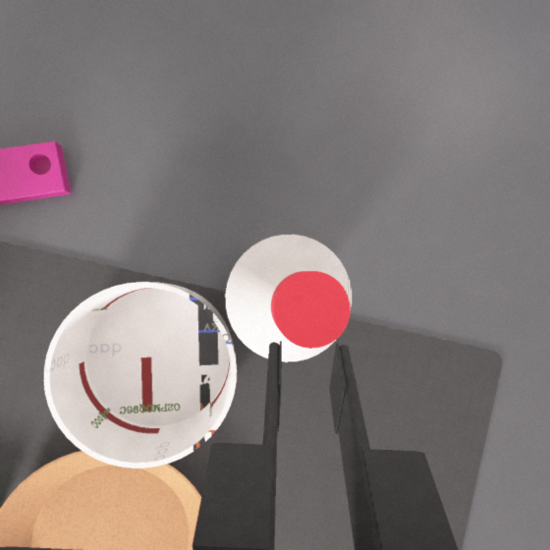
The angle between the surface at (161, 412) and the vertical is 90°.
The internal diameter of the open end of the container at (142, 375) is 12.9 cm.
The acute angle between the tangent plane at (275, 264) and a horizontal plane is 61°.
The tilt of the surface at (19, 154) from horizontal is 0°.
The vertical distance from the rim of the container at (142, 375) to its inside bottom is 5.7 cm.
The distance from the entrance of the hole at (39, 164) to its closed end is 1.0 cm.
